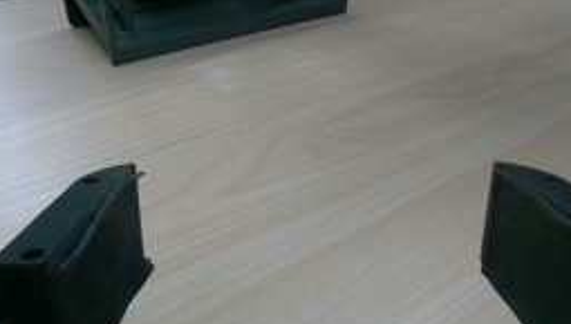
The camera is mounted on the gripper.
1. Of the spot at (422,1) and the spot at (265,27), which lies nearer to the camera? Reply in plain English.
From the camera's viewpoint, the closer of the spot at (422,1) and the spot at (265,27) is the spot at (265,27).
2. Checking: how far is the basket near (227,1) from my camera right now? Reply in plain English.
Looking through the camera, the basket near (227,1) is about 40.6 cm away.
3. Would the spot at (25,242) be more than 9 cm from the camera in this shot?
no
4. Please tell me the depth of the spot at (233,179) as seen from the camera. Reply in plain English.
The spot at (233,179) is at a depth of 24.6 cm.
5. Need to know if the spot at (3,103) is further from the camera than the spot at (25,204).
yes
